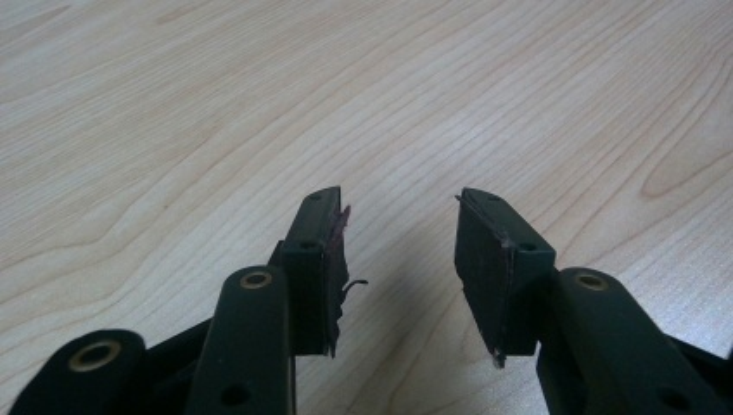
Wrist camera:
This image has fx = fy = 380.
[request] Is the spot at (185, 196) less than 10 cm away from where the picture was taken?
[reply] no
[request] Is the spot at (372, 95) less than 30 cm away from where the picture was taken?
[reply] yes
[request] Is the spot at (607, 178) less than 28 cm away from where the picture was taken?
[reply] yes
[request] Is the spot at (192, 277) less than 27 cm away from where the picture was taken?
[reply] yes
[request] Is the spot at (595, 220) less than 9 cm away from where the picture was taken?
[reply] no
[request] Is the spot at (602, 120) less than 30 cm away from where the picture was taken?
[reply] yes
